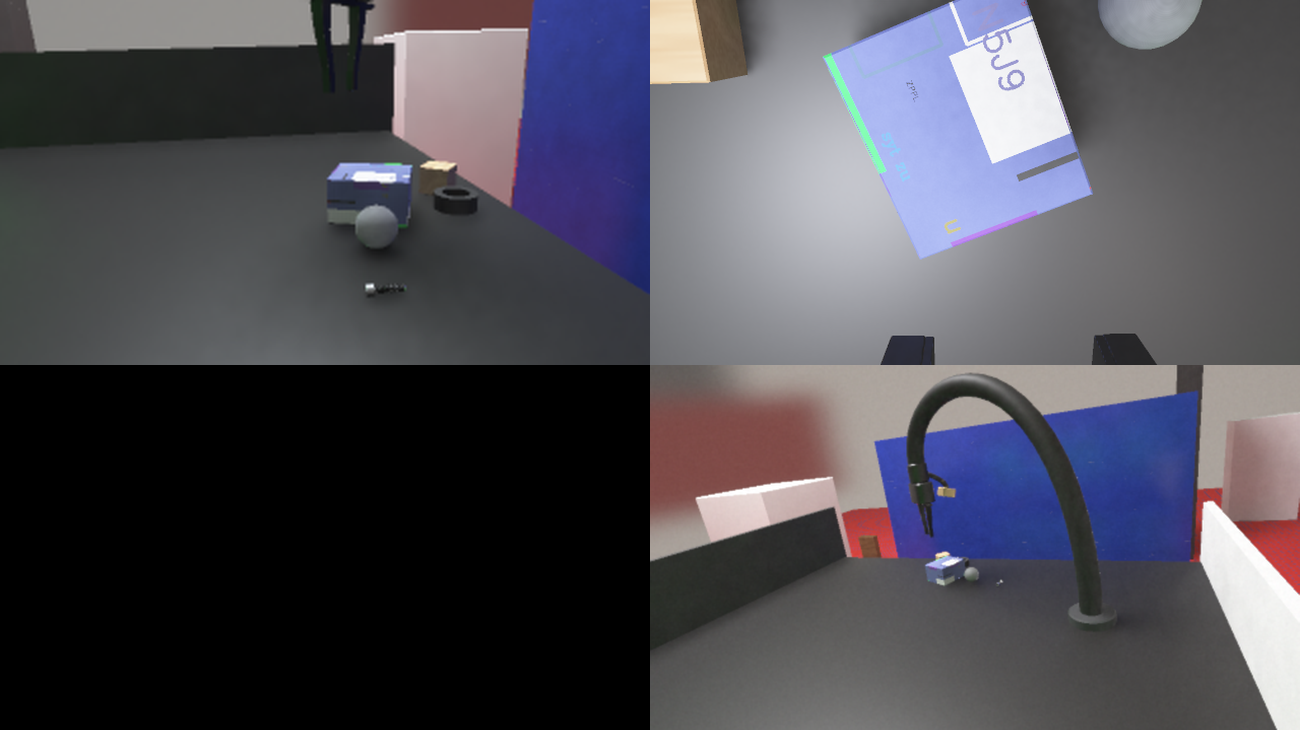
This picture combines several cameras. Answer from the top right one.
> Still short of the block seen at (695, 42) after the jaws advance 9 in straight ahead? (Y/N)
N
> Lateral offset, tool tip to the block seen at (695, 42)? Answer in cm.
Left 11.1 cm
